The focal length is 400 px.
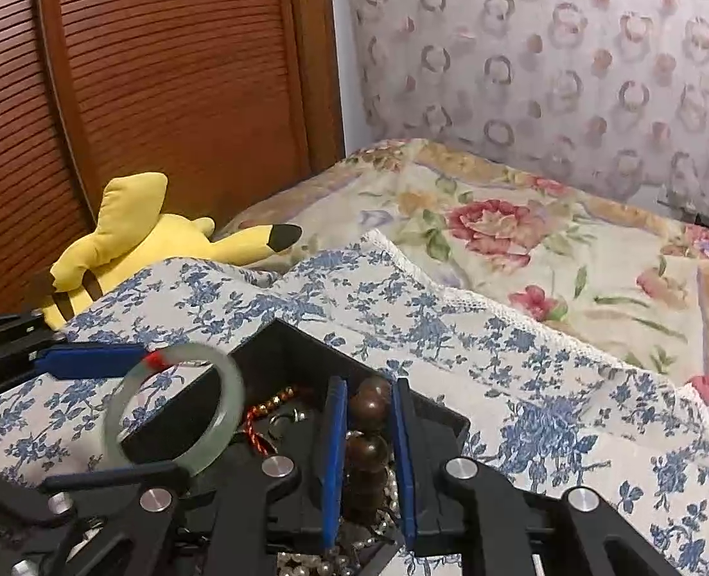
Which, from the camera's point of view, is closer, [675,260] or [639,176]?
[675,260]

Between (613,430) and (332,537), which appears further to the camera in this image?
(613,430)

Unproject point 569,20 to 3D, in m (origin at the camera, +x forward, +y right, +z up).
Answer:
(1.235, 0.917, 1.169)

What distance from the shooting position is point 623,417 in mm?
384

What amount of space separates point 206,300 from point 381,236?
1.769ft

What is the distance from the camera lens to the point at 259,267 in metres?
0.720

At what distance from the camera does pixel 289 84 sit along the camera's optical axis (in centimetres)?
109.5

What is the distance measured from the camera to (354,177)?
1136 mm

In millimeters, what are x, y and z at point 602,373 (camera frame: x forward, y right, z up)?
(523, 389, -134)

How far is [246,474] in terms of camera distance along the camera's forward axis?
0.075 metres

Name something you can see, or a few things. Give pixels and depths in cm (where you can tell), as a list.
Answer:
- slatted wardrobe (114, 54): 61.9 cm
- bangle (227, 413)
- box (442, 420)
- dark wooden bead bracelet (371, 449)

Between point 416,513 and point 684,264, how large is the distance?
1.065m

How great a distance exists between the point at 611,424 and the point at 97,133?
1.027 m

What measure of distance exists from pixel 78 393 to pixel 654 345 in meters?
0.846

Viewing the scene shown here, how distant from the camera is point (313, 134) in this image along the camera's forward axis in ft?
4.155

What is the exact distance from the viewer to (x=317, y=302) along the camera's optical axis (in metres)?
0.581

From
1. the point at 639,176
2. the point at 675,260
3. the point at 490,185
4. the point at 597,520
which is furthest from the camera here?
the point at 639,176

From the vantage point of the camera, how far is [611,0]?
3.489 feet
